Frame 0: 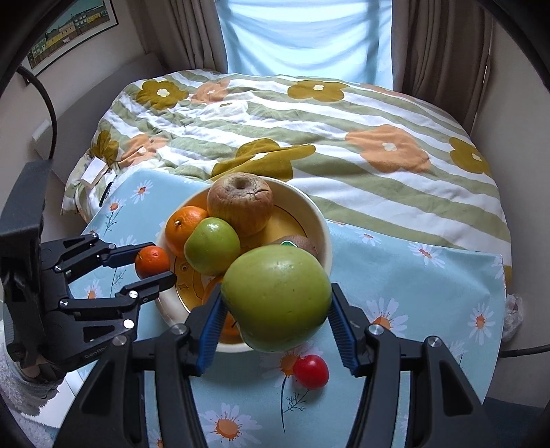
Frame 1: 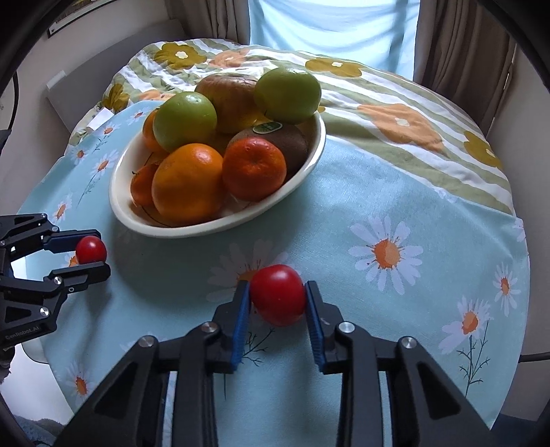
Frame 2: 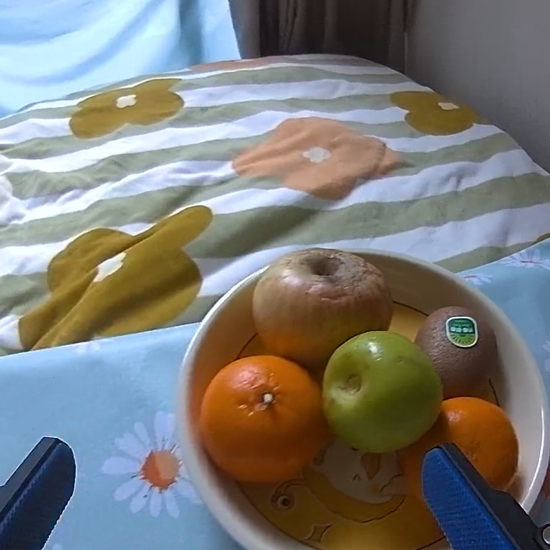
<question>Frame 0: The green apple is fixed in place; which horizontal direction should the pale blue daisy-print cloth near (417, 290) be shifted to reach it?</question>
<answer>left</answer>
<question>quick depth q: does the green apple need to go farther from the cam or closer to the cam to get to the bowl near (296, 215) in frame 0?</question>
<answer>farther</answer>
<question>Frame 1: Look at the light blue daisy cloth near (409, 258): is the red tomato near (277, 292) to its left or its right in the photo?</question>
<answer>left</answer>
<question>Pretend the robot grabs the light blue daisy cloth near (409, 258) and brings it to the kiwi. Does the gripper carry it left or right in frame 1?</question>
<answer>left</answer>
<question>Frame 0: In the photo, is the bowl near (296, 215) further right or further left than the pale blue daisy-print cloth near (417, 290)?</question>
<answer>left</answer>
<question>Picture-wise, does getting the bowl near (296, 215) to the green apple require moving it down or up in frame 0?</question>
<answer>down</answer>
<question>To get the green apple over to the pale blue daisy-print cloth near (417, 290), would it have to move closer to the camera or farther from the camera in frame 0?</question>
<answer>farther</answer>
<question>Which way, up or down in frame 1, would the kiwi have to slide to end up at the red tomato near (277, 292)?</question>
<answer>down</answer>
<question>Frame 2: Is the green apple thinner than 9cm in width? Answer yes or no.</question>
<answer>Yes.</answer>
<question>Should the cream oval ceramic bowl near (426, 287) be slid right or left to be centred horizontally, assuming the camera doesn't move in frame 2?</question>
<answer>left</answer>
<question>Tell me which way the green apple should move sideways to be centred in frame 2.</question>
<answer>left</answer>
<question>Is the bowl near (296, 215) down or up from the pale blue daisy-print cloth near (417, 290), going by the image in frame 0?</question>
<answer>up</answer>
